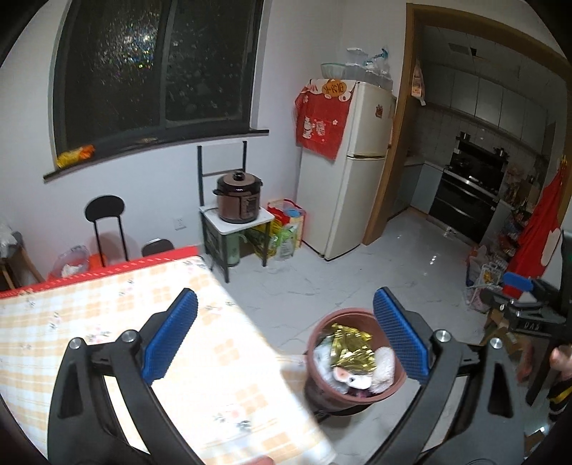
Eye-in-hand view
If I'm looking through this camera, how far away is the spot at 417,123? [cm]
275.7cm.
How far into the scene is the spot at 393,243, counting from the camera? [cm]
210.9cm.
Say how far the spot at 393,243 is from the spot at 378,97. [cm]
148.9cm.
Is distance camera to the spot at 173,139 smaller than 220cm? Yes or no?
Yes.
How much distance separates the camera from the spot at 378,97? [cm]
114.5cm.
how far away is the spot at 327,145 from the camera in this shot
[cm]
141.2cm.
